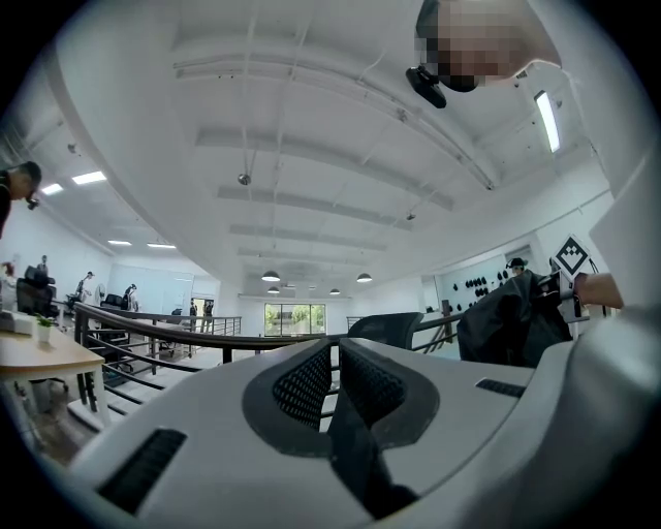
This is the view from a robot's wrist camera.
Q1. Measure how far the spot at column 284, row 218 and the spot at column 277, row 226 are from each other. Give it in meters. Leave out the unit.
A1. 0.48

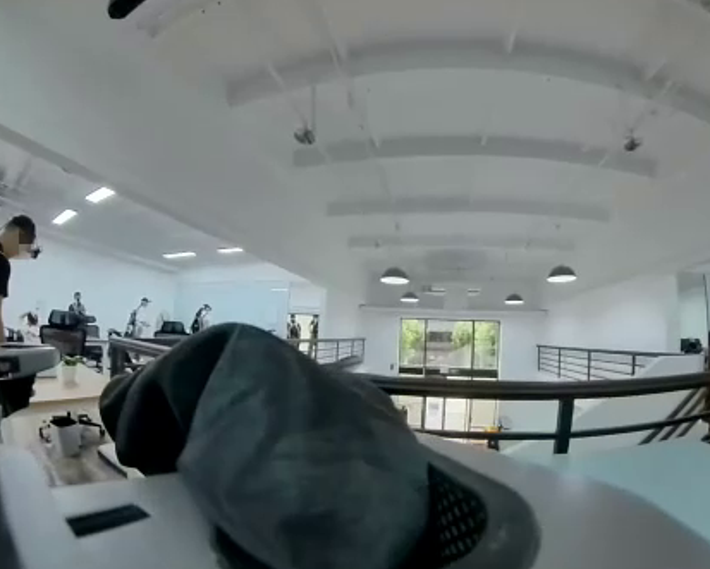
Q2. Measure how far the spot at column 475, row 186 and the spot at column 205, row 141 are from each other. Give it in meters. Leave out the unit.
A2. 3.80

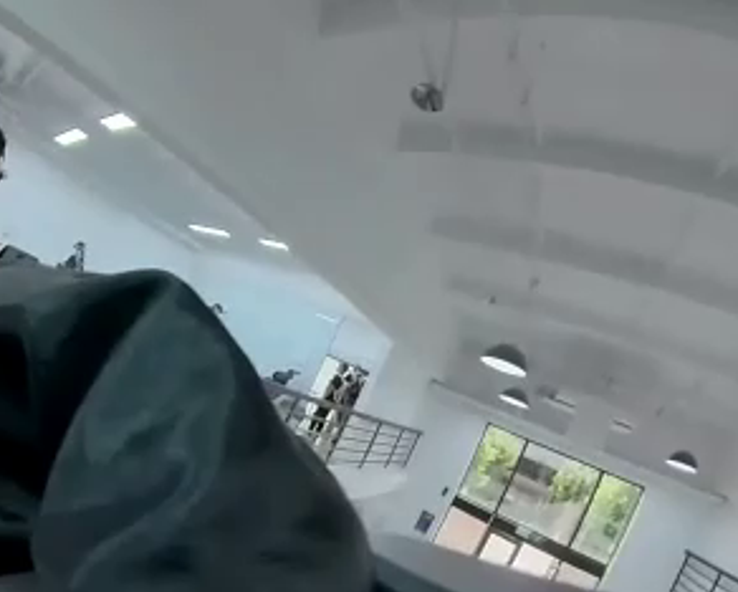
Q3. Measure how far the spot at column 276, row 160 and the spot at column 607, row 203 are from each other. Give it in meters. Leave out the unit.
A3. 2.89

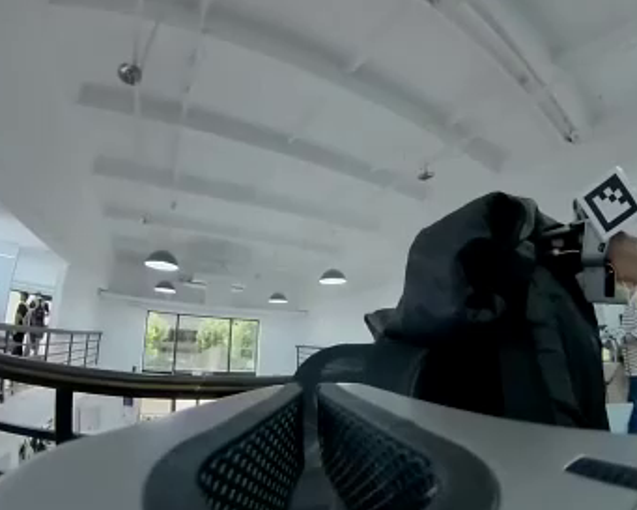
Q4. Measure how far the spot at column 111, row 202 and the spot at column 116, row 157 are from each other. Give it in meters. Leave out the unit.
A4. 1.34

